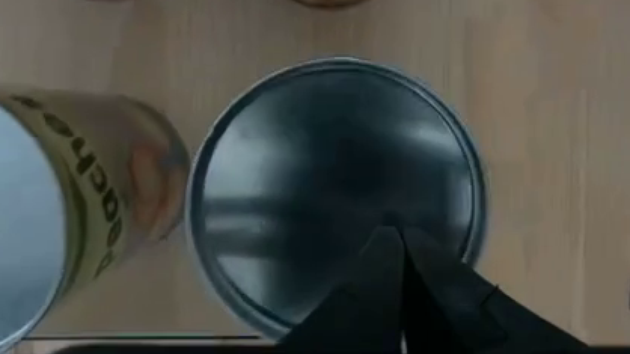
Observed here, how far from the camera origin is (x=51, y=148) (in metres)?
0.123

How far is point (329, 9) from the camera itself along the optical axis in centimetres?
19.9

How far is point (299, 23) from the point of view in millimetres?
201

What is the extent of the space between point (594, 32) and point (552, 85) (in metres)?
0.050

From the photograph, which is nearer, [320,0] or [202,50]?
[320,0]

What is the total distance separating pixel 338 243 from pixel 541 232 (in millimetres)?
286

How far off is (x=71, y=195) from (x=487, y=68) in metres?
0.298

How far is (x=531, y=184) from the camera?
1.150 ft

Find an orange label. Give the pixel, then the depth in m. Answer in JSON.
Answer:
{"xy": [148, 183], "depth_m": 0.168}

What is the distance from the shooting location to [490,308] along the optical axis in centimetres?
6.7

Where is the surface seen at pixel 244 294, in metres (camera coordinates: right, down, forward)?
(-0.017, 0.029, 0.121)

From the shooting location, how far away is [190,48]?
20.4 cm

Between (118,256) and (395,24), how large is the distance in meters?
0.135

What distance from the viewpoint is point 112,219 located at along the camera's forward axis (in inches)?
5.56

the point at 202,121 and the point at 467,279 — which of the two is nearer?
the point at 467,279

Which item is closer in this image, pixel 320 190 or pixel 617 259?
pixel 320 190

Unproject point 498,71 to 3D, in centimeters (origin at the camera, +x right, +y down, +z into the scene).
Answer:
(13.3, -7.7, 34.3)

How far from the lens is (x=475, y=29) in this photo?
0.340 m
